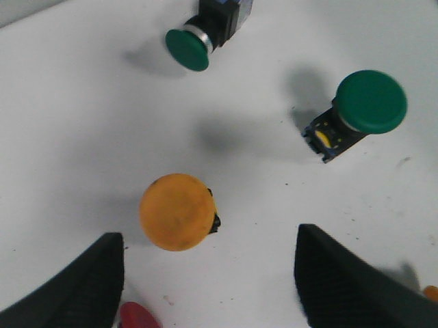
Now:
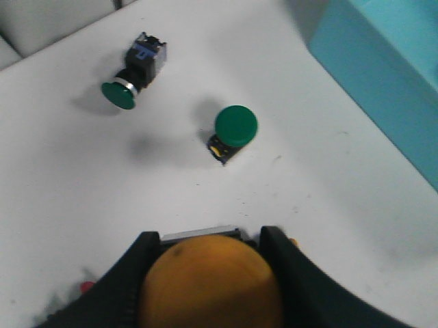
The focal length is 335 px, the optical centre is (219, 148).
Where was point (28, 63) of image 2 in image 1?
[74, 3]
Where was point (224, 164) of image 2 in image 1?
[326, 160]
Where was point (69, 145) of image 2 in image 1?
[116, 115]
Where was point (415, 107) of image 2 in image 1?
out of view
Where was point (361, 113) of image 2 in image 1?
out of view
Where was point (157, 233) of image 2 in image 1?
on the gripper
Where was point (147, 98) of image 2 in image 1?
[222, 60]
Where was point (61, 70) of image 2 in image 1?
[114, 14]
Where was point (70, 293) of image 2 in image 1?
hidden
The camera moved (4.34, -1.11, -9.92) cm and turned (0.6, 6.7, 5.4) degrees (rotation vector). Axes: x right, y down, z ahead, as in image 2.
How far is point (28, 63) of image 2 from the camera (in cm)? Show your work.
Same point in image 1: (74, 3)
Lens distortion: small
With the camera's turn undone = (74, 3) rotated by (-0.6, -6.7, -5.4) degrees = (12, 15)
Disparity in y = 15 − 63 = -48 px
Pixels from centre = 15 − 148 = -133 px
Depth = (focal length × move down − pixels from centre × move ahead) / disparity = (335 × (-1.11) − (-133) × (-9.92)) / (-48) = (-371.85 − 1319.36) / (-48) = -1691.21 / (-48) = 35.2 cm
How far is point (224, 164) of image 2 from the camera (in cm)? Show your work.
Same point in image 1: (326, 160)
Lens distortion: small
With the camera's turn undone = (326, 160) rotated by (-0.6, -6.7, -5.4) degrees = (285, 155)
Disparity in x = 285 − 224 = 61 px
Pixels from centre = 285 − 219 = 66 px
Depth = (focal length × move right − pixels from centre × move ahead) / disparity = (335 × 4.34 − 66 × (-9.92)) / 61 = (1453.9 − (-654.72)) / 61 = 2108.62 / 61 = 34.6 cm
